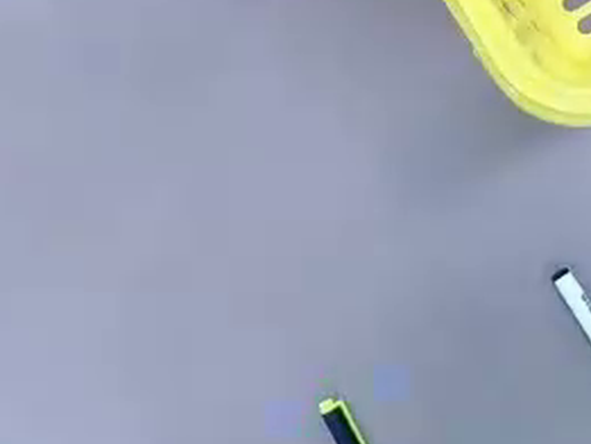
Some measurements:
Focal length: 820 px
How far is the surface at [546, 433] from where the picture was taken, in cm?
40.6 centimetres
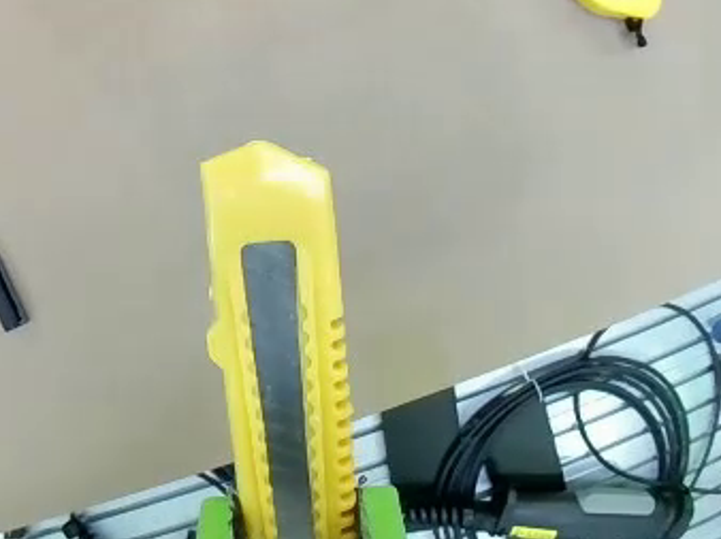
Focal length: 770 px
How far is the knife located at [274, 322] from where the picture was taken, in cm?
12.5 centimetres
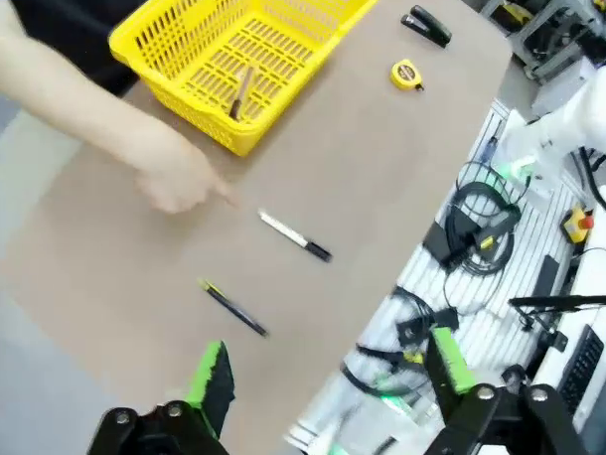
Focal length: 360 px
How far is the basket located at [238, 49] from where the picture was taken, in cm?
61.9 centimetres
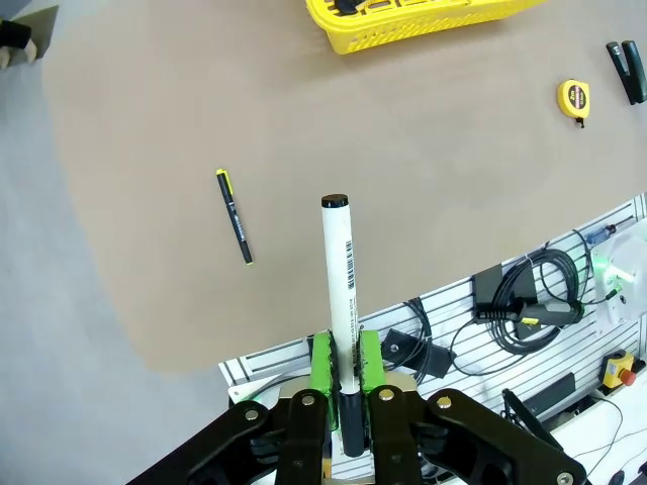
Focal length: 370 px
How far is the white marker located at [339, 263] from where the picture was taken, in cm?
12.6 centimetres
